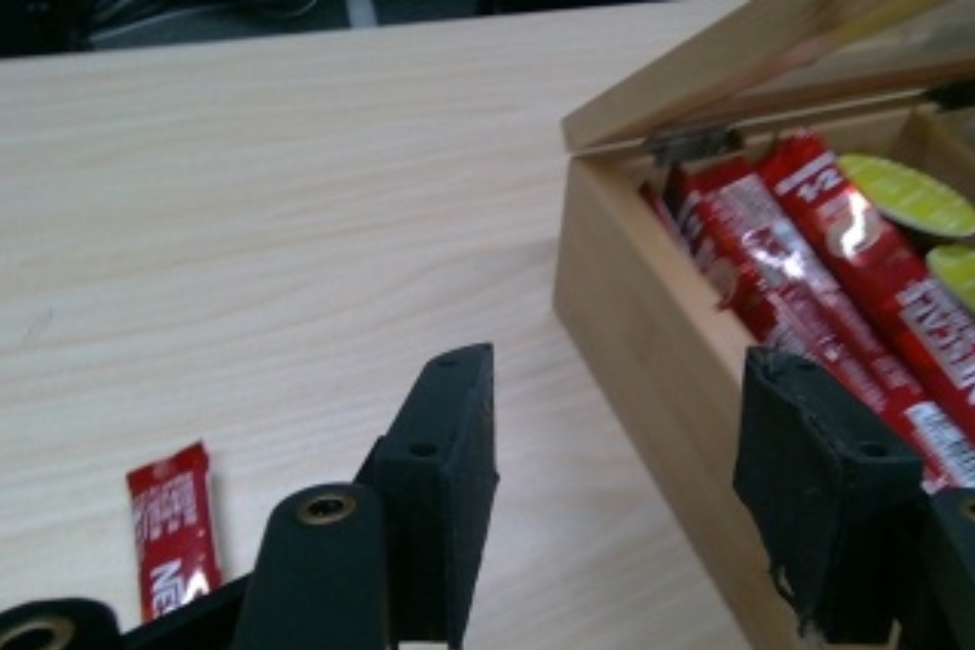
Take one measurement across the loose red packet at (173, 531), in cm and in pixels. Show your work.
Real span: about 2.4 cm
Edge pixels: (136, 536), (212, 527)
Span in pixels = sqrt((212 - 136)^2 + (536 - 527)^2) = 77 px
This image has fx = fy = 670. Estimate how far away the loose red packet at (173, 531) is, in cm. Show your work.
Distance from the camera = focal length * real span / span in pixels = 670 * 2.4 / 77 = 20.9 cm
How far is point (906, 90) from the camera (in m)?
0.266
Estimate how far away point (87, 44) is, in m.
1.578
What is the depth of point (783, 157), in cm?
23.1
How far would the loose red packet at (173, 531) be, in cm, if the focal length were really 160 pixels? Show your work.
Distance from the camera = focal length * real span / span in pixels = 160 * 2.4 / 77 = 5.0 cm
